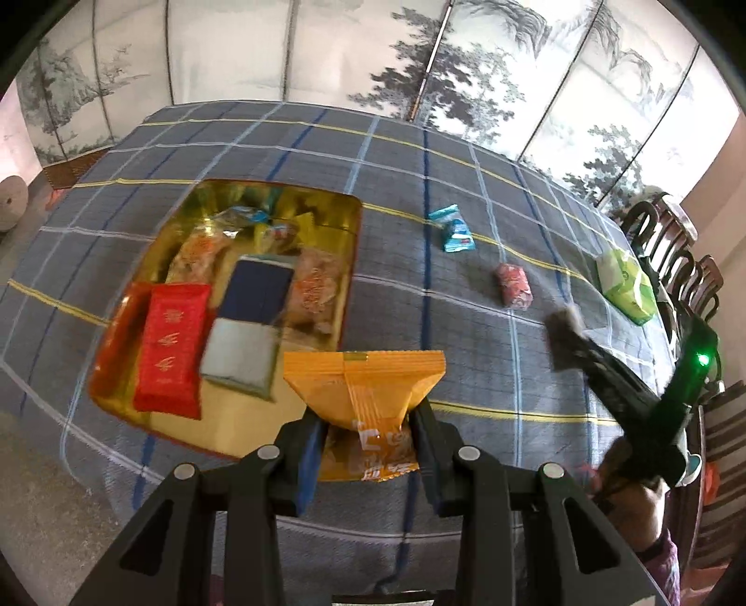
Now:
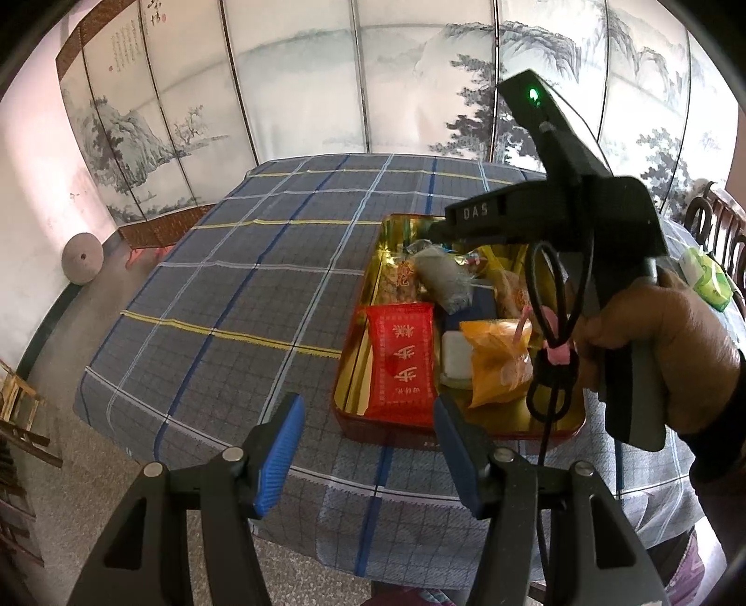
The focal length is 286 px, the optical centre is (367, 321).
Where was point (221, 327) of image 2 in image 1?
[63, 299]
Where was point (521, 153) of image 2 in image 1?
[449, 114]
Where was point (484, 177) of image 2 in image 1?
[371, 133]
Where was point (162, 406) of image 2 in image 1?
[25, 376]
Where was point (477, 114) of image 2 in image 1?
[407, 69]
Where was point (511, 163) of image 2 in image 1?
[434, 123]
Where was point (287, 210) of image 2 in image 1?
[148, 167]
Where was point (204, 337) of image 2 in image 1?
[52, 309]
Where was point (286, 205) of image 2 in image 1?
[149, 161]
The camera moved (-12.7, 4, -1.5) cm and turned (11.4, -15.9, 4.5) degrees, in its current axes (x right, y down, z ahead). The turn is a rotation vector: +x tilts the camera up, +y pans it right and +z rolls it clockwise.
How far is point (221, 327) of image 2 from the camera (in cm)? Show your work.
In image 1: (63, 299)
Lens distortion: too large to triangulate
Estimated depth: about 28.9 cm
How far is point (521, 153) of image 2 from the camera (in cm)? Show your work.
In image 1: (449, 114)
Lens distortion: too large to triangulate
Estimated depth: about 85.4 cm
